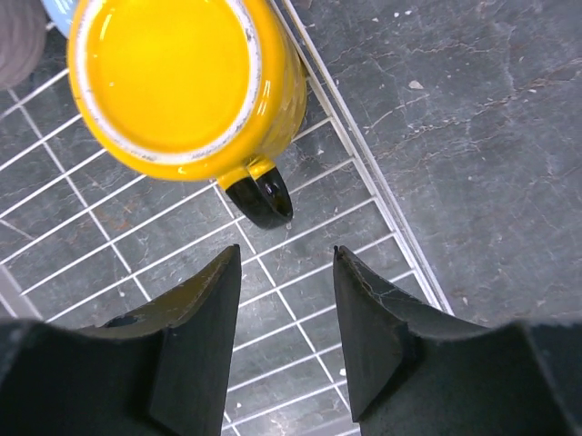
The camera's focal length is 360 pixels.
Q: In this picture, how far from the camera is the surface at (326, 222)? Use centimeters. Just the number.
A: 26.4
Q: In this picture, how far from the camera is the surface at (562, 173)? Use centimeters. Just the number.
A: 23.9
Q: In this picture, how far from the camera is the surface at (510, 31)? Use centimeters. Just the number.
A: 22.5
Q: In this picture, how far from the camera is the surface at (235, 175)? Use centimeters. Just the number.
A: 14.2
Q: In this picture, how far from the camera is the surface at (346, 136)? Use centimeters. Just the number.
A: 24.9
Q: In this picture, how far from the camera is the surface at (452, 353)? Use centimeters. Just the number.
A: 4.5
